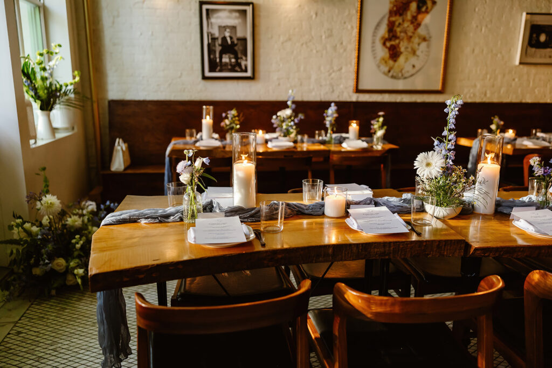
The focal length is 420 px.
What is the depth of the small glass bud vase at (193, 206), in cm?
169.2
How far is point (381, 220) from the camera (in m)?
1.672
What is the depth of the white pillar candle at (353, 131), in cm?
394.3
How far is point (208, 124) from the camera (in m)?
3.822
